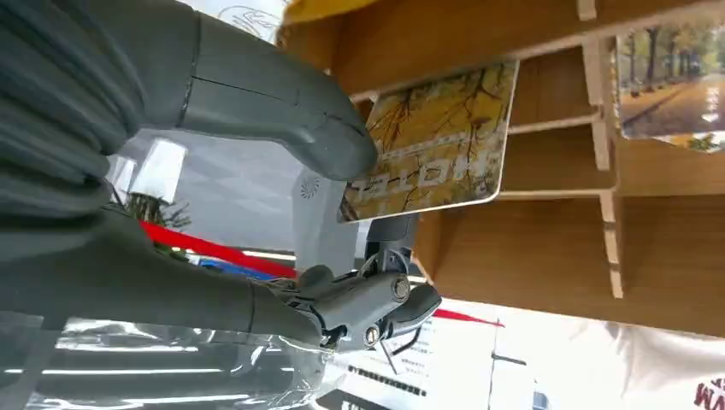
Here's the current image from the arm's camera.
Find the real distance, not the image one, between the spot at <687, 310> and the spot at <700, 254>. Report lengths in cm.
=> 2.5 centimetres
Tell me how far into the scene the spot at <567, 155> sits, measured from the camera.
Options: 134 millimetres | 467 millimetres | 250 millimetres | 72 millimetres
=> 134 millimetres
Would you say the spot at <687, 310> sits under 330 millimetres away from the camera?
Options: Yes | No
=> Yes
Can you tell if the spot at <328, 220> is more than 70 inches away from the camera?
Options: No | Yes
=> No
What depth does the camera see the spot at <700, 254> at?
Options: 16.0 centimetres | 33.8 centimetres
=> 16.0 centimetres
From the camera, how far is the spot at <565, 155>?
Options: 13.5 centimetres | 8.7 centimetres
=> 13.5 centimetres
